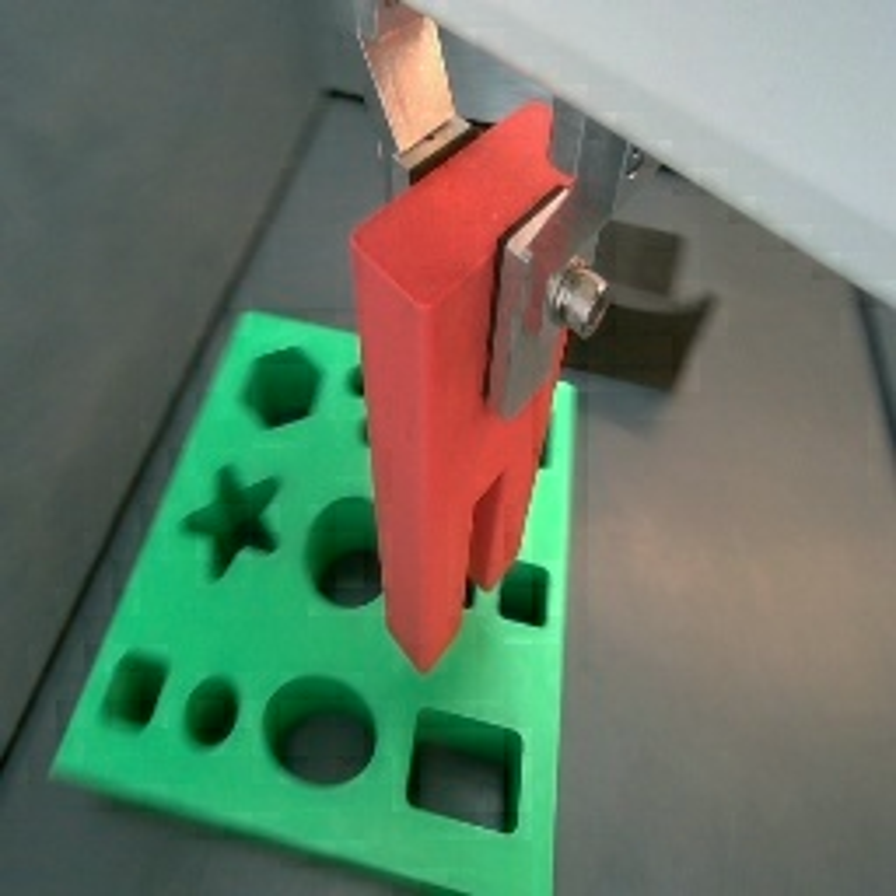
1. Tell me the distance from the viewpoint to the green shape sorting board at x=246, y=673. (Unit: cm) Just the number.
27.0
